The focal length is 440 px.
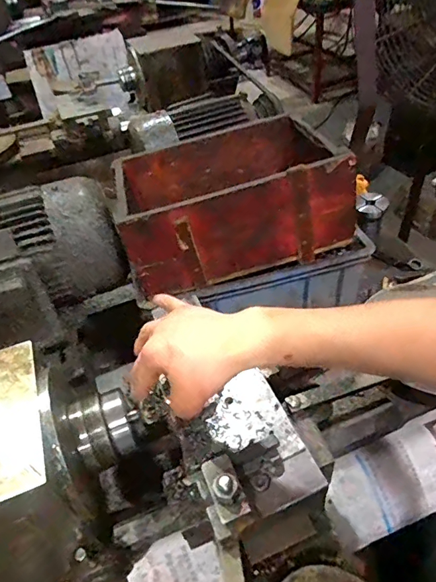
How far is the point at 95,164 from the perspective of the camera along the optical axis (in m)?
1.506

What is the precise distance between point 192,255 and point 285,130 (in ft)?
1.118

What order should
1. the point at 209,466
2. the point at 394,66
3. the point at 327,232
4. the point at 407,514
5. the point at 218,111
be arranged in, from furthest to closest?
the point at 394,66
the point at 218,111
the point at 327,232
the point at 407,514
the point at 209,466

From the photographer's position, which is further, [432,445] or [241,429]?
[432,445]

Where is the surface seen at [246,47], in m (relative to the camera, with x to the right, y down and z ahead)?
(0.086, -0.725, 1.297)

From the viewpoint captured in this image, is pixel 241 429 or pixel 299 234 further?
pixel 299 234

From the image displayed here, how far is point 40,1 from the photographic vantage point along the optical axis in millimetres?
2363

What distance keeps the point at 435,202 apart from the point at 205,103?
146.0cm

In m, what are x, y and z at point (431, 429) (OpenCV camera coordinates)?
(0.289, 0.188, 0.590)

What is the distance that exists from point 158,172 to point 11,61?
2.199m

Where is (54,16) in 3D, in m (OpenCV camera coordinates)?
(-0.907, -1.525, 2.417)

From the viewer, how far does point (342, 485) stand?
0.564 meters

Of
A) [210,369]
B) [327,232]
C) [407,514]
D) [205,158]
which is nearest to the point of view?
[210,369]

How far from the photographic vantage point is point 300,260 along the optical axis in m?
0.703

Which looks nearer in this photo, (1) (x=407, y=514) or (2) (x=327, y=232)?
(1) (x=407, y=514)

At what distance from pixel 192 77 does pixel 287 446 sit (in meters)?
1.112

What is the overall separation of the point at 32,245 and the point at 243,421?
0.403m

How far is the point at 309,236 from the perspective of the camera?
677 millimetres

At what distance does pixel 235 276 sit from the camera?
0.698 metres

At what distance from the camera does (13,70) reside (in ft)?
8.072

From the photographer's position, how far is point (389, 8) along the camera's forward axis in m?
2.132

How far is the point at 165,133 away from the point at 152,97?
0.377 metres

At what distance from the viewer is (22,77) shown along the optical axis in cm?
249.0
